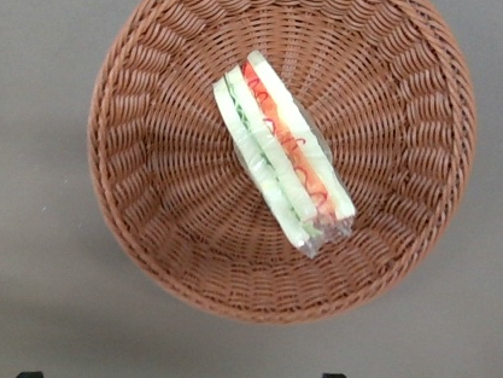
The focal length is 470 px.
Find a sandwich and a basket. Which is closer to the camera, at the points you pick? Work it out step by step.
Sandwich: at (281, 151), depth ~ 31.7 cm
Basket: at (140, 225), depth ~ 39.9 cm
Comparison: 31.7 < 39.9
Closer to the camera: sandwich
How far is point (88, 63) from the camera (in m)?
0.39
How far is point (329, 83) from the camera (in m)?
0.37
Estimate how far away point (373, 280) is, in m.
0.40
